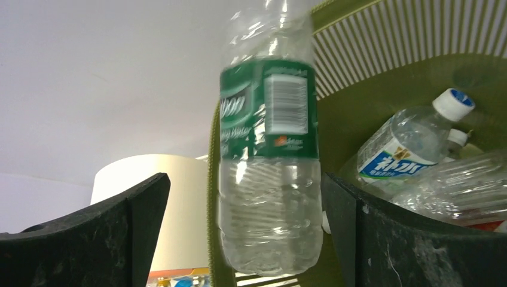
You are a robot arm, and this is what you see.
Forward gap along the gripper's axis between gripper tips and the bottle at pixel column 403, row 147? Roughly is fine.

9 cm

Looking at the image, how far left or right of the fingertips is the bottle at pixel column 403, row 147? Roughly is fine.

right by 17 cm

